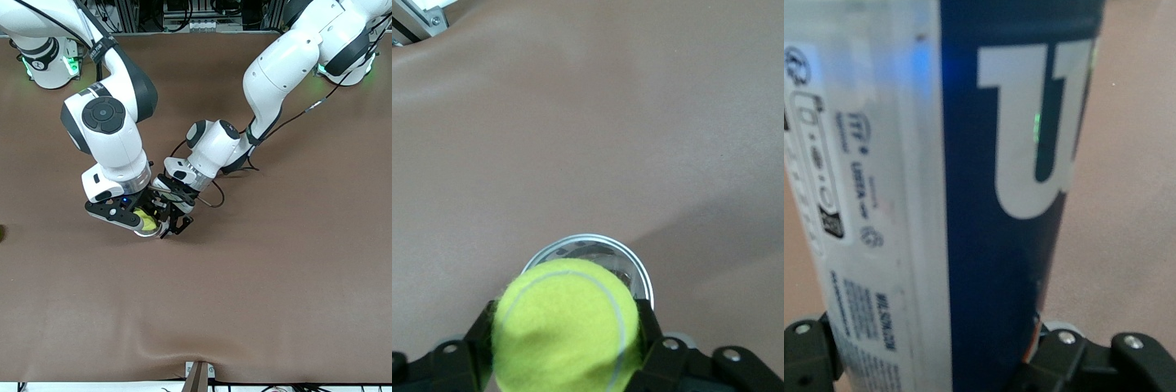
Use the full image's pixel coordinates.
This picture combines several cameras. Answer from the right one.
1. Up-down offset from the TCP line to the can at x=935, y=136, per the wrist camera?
7.8 cm up
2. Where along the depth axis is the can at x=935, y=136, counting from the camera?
6.3 cm
